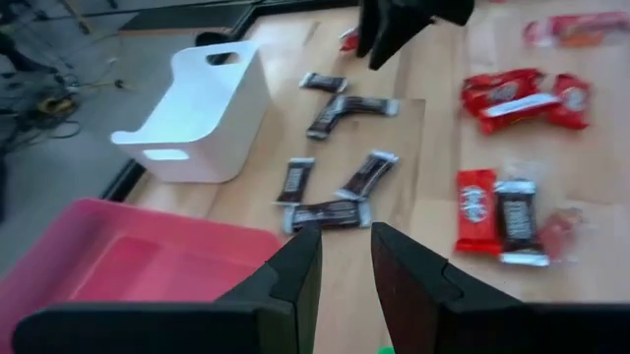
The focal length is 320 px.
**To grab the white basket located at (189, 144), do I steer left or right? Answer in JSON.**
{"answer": "left"}

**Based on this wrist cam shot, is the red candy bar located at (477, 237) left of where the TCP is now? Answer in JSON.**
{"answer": false}

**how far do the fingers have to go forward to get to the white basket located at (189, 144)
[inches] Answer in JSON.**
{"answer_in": 8.9}

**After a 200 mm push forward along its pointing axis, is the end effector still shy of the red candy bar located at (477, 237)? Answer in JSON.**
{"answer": false}

